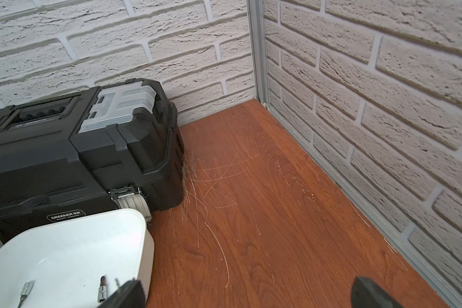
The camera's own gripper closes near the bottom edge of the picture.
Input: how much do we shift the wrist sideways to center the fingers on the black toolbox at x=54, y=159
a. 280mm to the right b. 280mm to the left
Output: b.
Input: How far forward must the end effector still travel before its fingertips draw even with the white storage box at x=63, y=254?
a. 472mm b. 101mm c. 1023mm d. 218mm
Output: d.
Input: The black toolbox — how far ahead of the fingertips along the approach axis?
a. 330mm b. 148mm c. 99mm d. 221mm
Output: d.
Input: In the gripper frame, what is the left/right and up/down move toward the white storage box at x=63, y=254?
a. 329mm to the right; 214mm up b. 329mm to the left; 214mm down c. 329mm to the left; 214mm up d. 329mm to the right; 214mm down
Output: b.
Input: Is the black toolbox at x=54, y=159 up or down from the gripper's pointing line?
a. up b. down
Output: b.
